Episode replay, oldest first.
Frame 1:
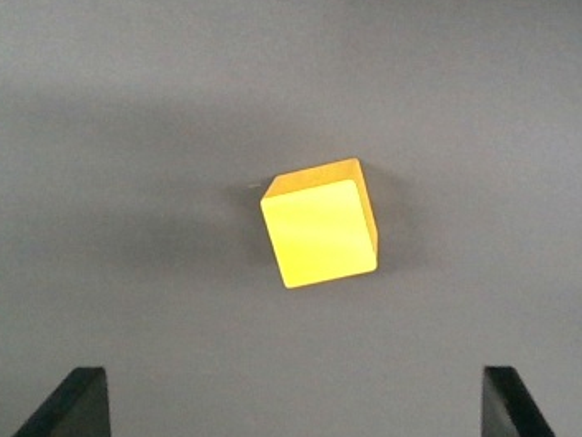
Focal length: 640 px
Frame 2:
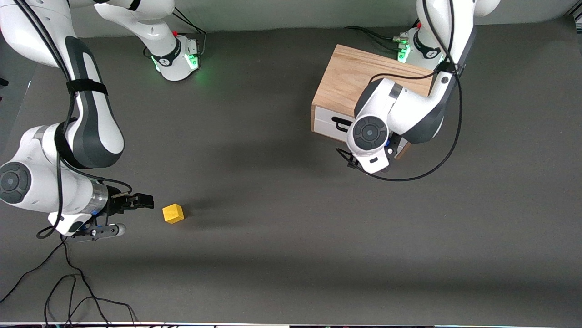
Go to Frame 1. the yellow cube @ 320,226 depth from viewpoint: 12.5 inches
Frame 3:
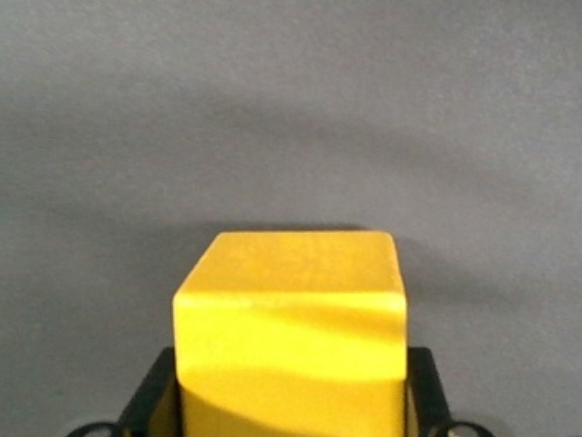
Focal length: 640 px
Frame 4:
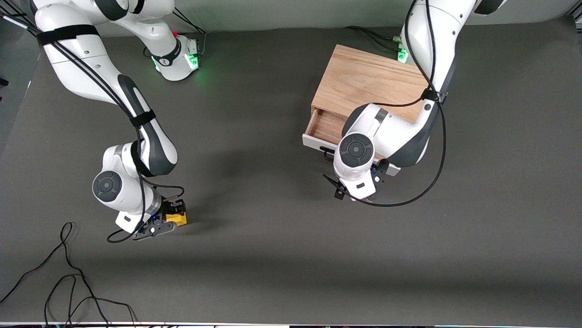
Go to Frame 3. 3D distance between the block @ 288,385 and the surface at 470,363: 3.6 inches
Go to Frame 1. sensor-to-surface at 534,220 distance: 14.1 inches
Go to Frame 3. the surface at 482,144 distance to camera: 7.5 inches
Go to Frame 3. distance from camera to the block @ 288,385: 5.3 inches
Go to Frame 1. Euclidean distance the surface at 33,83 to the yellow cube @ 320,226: 7.5 inches
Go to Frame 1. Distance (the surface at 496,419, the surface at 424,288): 9.6 inches
